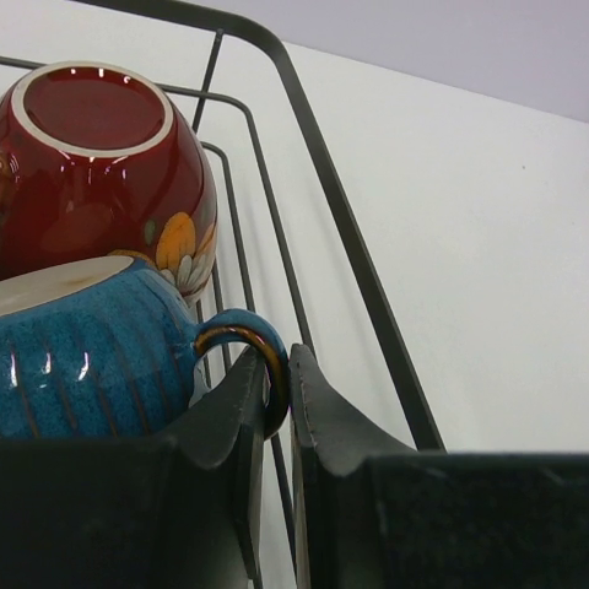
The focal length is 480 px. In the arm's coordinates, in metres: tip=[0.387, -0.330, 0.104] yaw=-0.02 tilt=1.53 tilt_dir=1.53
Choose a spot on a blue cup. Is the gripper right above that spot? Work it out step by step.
Blue cup: pixel (34, 355)
Spot straight below the gripper: (213, 454)
Offset right in the picture ~ -0.064 m
Offset up in the picture ~ -0.020 m, ignoring height (the point only appears above the landing spot because of the viewpoint)
Picture right, in the arm's axes = (cos(yaw), sin(yaw)) = (cos(-0.02), sin(-0.02)) = (1.000, -0.020)
Picture up, in the arm's axes = (-sin(yaw), cos(yaw)) = (0.020, 1.000)
Move = offset right * picture right + offset up * picture up = -0.064 * (1.000, -0.020) + (-0.020) * (0.020, 1.000) = (-0.064, -0.019) m
New position = tip + move = (0.387, -0.330) + (-0.064, -0.019) = (0.323, -0.349) m
Distance to move = sqrt((-0.064)**2 + (-0.019)**2) = 0.067 m
Lined up (within 0.02 m)? 0.067 >= 0.02, so no
